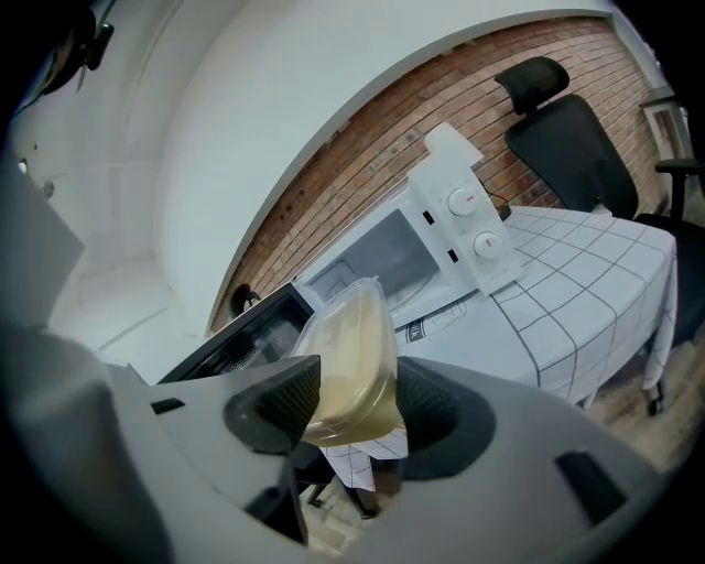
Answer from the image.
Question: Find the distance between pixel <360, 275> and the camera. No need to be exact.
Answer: 64 cm

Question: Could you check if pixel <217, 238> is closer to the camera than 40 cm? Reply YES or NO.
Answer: NO

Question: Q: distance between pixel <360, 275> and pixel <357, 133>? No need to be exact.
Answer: 62 cm

